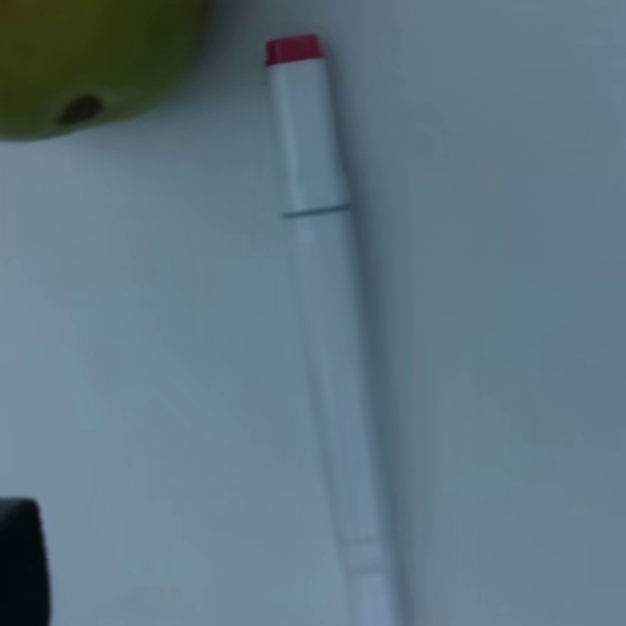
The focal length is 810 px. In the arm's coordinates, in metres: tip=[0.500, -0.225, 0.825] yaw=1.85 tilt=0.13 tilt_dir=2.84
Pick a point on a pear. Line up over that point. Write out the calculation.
Pear: pixel (2, 70)
Going straight down, the gripper lands at: (319, 350)
Gap right in the image ≈ -0.056 m
Gap up in the image ≈ 0.066 m
Image right, in the arm's axes = (cos(yaw), sin(yaw)) = (cos(1.85), sin(1.85)) = (-0.276, 0.961)
Image up, in the arm's axes = (-sin(yaw), cos(yaw)) = (-0.961, -0.276)
Move = gap right * image right + gap up * image up = -0.056 * (-0.276, 0.961) + 0.066 * (-0.961, -0.276) = (-0.048, -0.072) m
Target = tip + move = (0.500, -0.225) + (-0.048, -0.072) = (0.452, -0.297) m
Length of the move = sqrt((-0.048)^2 + (-0.072)^2) = 0.087 m
Lined up to begin with (within 0.02 m)? 0.087 >= 0.02, so no
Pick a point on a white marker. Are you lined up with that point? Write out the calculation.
White marker: pixel (319, 220)
Going straight down, the gripper lands at: (319, 350)
Gap right in the image ≈ 0.000 m
Gap up in the image ≈ 0.033 m
Image right, in the arm's axes = (cos(yaw), sin(yaw)) = (cos(1.85), sin(1.85)) = (-0.276, 0.961)
Image up, in the arm's axes = (-sin(yaw), cos(yaw)) = (-0.961, -0.276)
Move = gap right * image right + gap up * image up = 0.000 * (-0.276, 0.961) + 0.033 * (-0.961, -0.276) = (-0.032, -0.009) m
Target = tip + move = (0.500, -0.225) + (-0.032, -0.009) = (0.468, -0.234) m
Length of the move = sqrt((-0.032)^2 + (-0.009)^2) = 0.033 m
Lined up (within 0.02 m)? 0.033 >= 0.02, so no
